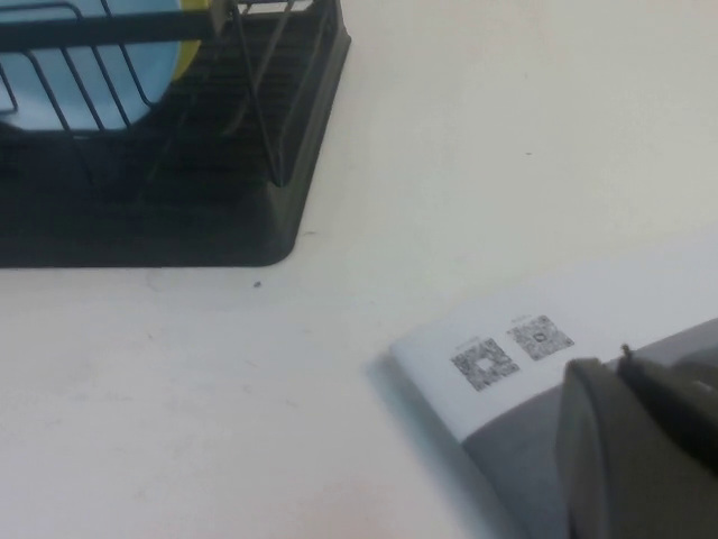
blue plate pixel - <119, 79>
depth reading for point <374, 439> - 27 centimeters
